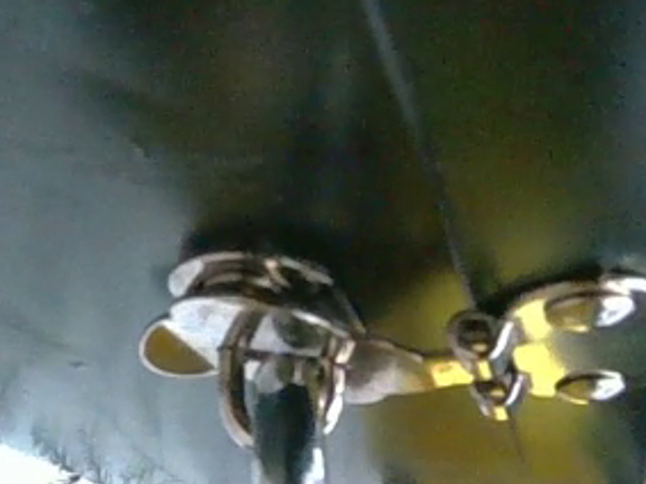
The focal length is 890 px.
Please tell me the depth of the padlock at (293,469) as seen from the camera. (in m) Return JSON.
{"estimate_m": 0.061}
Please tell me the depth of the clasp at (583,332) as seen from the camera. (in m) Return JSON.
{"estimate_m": 0.071}
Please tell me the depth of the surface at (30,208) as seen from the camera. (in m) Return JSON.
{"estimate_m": 0.064}
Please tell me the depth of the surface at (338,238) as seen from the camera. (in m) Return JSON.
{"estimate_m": 0.065}
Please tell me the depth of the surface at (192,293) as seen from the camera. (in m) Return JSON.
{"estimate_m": 0.069}
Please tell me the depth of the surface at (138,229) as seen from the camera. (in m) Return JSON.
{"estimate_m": 0.065}
